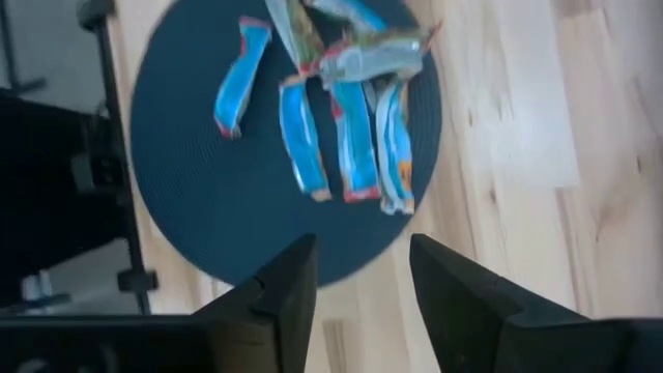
What's farther from the viewpoint: the point at (166, 203) or the point at (634, 53)?
A: the point at (166, 203) B: the point at (634, 53)
A
Give me the depth of the point at (278, 75).
A: 37.0 centimeters B: 5.7 centimeters C: 19.8 centimeters D: 10.6 centimeters
A
Depth of the point at (306, 65) from the viewer?
A: 34.0 centimeters B: 59.8 centimeters
A
Need the farther of the point at (436, 106) and the point at (147, 164) from the camera.
A: the point at (147, 164) B: the point at (436, 106)
A
Tell me how far into the scene the point at (442, 202) sits, measured from the camera.
A: 17.9 centimeters B: 5.3 centimeters C: 33.0 centimeters D: 9.8 centimeters
C
How far apart, point to point, are the point at (634, 53) and the point at (436, 106)?
A: 83.2 centimeters B: 16.6 centimeters C: 48.6 centimeters D: 28.4 centimeters
B
How far apart are the point at (166, 203) and the point at (306, 65) in real space, point to point?
A: 9.4 centimeters B: 24.1 centimeters C: 15.0 centimeters
B
